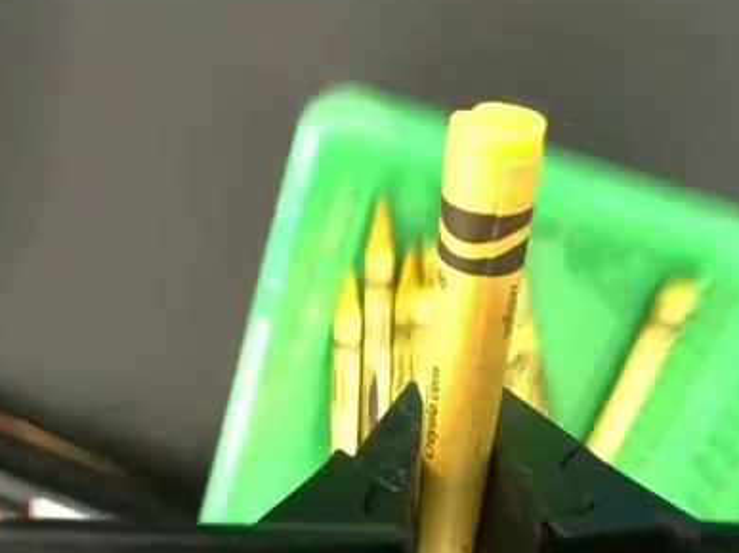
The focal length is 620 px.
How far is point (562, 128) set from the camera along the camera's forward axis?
156mm

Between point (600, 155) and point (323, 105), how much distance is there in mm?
71

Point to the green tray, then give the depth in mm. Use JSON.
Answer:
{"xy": [577, 325], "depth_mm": 170}

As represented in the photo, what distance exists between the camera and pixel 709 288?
0.161 m

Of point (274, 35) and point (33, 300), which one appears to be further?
point (33, 300)

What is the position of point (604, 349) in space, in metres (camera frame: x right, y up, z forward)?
(0.065, -0.020, 0.172)

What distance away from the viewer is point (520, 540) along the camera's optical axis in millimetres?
68

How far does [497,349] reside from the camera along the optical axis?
0.232 ft

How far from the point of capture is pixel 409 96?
0.157 metres

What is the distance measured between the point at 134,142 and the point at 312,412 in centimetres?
9.3

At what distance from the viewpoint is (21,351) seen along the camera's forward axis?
0.628 ft

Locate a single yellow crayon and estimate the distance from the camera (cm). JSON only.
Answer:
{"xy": [466, 342], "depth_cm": 6.9}

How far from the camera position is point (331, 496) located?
65 mm

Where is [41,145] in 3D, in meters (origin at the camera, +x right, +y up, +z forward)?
(-0.091, 0.036, 0.170)

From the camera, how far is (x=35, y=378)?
19.4 cm

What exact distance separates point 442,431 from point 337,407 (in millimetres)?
107

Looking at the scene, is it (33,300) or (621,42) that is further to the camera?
(33,300)

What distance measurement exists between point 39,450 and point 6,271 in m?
0.060
